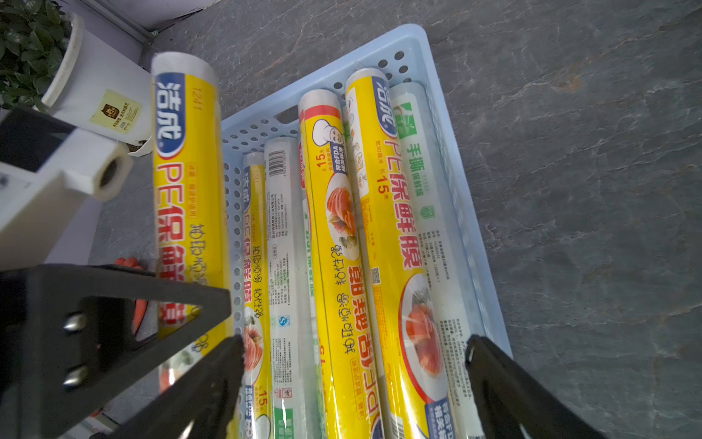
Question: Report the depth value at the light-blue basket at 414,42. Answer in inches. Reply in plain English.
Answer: In this image, the depth of the light-blue basket at 414,42 is roughly 7.8 in.

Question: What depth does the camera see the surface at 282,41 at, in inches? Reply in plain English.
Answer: Along the camera's viewing axis, the surface at 282,41 is 15.0 in out.

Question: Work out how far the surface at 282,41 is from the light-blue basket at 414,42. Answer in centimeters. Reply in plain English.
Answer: The straight-line distance between the surface at 282,41 and the light-blue basket at 414,42 is 26.9 cm.

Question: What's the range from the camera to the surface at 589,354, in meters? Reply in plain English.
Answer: The distance between the lens and the surface at 589,354 is 0.177 m.

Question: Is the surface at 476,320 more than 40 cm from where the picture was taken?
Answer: no

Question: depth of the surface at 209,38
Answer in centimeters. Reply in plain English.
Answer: From the viewpoint of this photo, the surface at 209,38 is 46.5 cm away.

